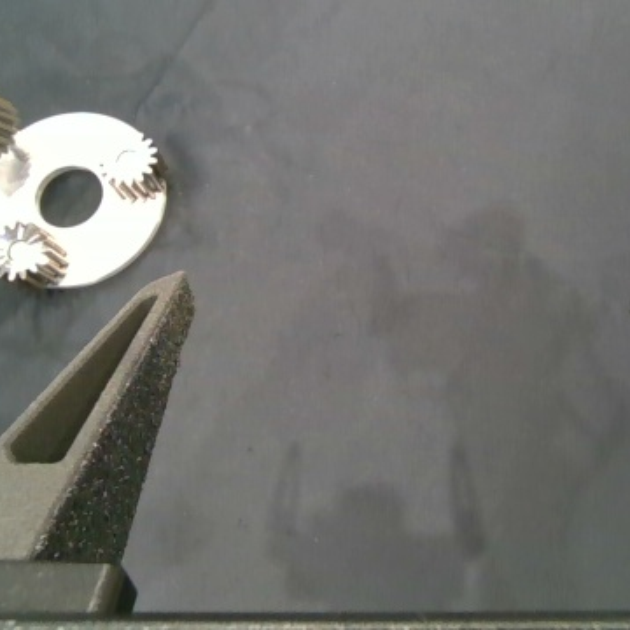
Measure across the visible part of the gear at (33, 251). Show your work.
Physical size: about 4.0 cm
Opposite edges: (14, 281), (46, 233)
Apparent size = sqrt((46 - 14)^2 + (281 - 233)^2) = 58 px
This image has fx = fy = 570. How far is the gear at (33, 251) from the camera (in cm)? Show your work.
Depth = focal length * physical size / apparent size = 570 * 4.0 / 58 = 39.3 cm
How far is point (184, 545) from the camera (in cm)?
35.6
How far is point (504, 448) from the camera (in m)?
0.37
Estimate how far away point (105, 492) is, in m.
0.08
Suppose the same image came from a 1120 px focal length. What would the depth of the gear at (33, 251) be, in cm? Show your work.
Depth = focal length * physical size / apparent size = 1120 * 4.0 / 58 = 77.2 cm
